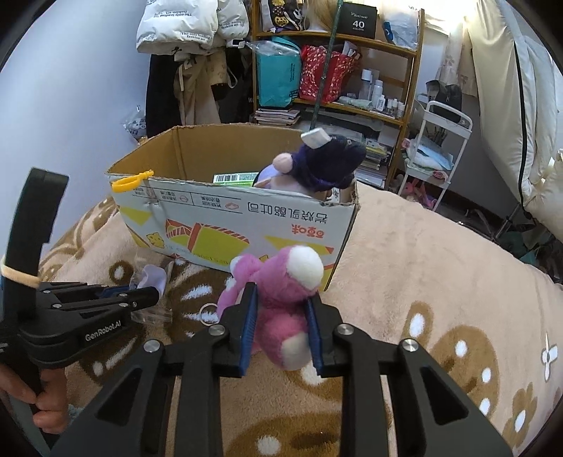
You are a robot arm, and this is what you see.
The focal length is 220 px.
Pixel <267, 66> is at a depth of 68.8 cm.
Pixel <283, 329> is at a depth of 9.3 cm.
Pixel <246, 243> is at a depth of 18.1 cm.
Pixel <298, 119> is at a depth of 91.0 cm.
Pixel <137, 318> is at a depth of 18.1 cm.
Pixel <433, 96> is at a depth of 53.6 cm.
